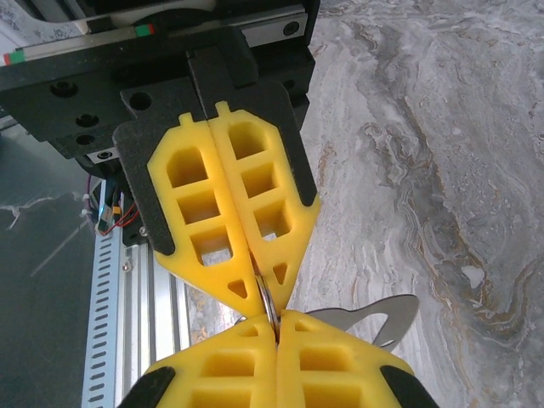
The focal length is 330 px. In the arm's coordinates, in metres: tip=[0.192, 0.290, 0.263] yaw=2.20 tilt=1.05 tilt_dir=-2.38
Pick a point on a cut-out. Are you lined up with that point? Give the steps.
Cut-out: at (185, 169)
Where the gripper would land if lowered straight down: (341, 394)
Error right in the image ≈ -0.022 m
Error up in the image ≈ 0.043 m
Image right, in the arm's axes = (cos(yaw), sin(yaw)) = (cos(2.20), sin(2.20)) = (-0.589, 0.808)
Image up, in the arm's axes = (-sin(yaw), cos(yaw)) = (-0.808, -0.589)
Move = error right × image right + error up × image up = -0.022 × (-0.589, 0.808) + 0.043 × (-0.808, -0.589) = (-0.022, -0.043) m
Target = tip + move = (0.192, 0.290) + (-0.022, -0.043) = (0.170, 0.247) m
Length of the move = √((-0.022)² + (-0.043)²) = 0.048 m
Lined up (within 0.02 m)? 0.048 ≥ 0.02, so no
